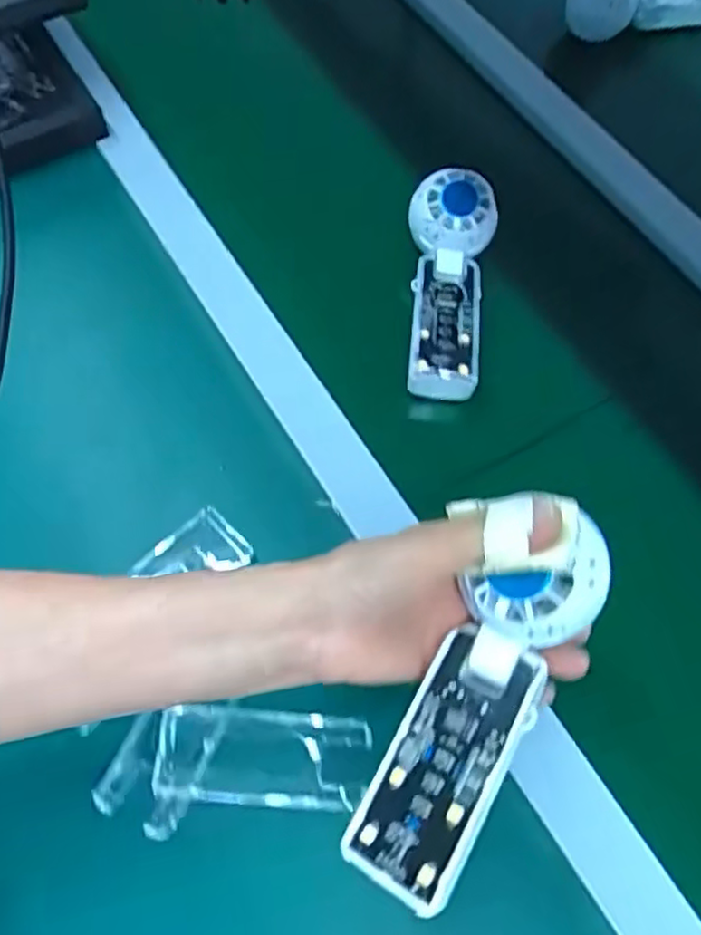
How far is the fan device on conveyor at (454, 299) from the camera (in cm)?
47.3
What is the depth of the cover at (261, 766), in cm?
36.3
